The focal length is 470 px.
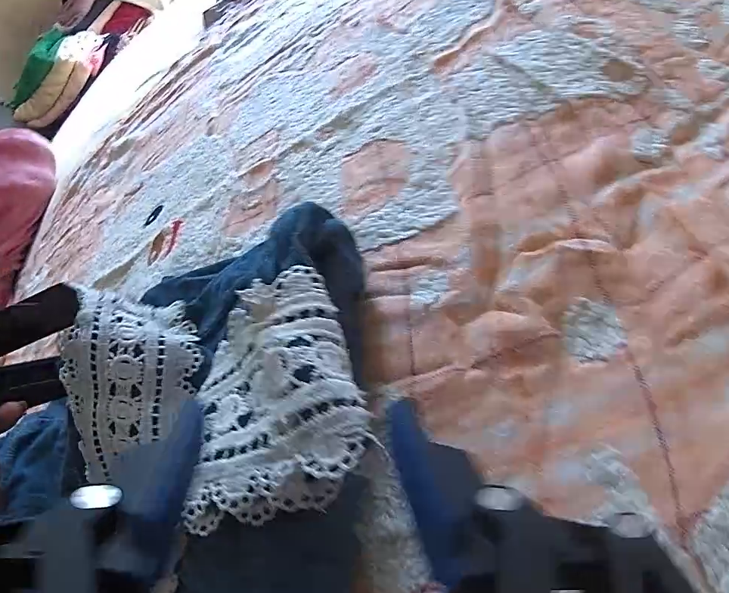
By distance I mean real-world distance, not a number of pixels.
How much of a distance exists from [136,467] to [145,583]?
3.1cm

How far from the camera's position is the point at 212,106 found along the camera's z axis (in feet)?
1.562

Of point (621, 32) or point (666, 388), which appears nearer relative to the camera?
point (666, 388)

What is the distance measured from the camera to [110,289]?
0.406 meters

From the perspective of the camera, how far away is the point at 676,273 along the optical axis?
13.5 centimetres

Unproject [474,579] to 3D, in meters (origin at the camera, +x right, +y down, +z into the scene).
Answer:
(0.020, 0.046, 0.065)

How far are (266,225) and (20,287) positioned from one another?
745mm

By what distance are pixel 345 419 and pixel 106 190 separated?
61.0cm

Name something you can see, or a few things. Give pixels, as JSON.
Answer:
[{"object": "lace", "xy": [271, 402]}]

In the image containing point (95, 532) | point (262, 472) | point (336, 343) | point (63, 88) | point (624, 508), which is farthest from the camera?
point (63, 88)

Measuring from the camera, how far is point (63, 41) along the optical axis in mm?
1654

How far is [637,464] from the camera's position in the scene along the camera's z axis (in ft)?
0.374

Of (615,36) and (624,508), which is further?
(615,36)

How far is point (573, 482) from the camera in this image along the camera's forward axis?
0.123m

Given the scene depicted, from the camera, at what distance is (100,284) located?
1.413ft

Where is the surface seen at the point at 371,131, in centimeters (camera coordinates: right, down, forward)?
(0.6, -10.1, 27.4)

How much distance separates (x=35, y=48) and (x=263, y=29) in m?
1.966

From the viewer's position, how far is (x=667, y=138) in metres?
0.158
